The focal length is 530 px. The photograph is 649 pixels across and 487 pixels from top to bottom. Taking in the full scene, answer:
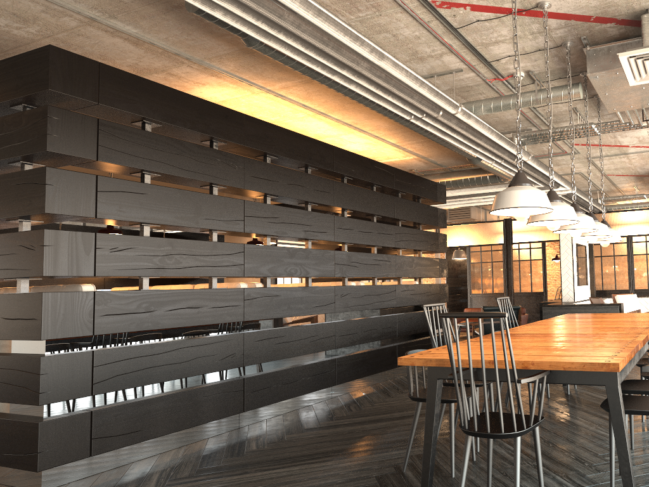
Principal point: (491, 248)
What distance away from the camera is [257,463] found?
358cm

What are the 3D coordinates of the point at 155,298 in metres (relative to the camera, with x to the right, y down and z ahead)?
(-2.45, 0.36, 3.84)

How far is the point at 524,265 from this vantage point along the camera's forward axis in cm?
1369

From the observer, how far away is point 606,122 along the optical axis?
586 cm

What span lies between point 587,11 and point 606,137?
11.3 ft

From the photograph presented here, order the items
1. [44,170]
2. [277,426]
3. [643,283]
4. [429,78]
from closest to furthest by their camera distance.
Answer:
[44,170], [277,426], [429,78], [643,283]

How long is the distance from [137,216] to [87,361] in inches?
40.1

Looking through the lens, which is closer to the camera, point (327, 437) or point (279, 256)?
point (327, 437)

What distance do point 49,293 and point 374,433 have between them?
2360 millimetres

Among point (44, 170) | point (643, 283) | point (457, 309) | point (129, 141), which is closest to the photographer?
point (44, 170)

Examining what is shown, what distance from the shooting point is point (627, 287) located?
12.7 meters

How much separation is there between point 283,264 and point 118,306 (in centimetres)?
156

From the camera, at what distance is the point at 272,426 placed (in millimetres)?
4549

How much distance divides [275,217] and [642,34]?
355cm

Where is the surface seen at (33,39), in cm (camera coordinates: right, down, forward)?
(-344, -157, 395)

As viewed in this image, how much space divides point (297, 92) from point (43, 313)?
2876 mm

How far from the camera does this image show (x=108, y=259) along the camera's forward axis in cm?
355

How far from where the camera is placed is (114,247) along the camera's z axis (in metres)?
3.59

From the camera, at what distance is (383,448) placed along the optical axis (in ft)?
12.6

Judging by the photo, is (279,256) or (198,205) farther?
(279,256)

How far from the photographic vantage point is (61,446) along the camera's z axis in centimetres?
324

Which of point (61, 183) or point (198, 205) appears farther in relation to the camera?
point (198, 205)

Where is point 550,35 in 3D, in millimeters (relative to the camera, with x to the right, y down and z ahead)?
(457, -1680, 4149)
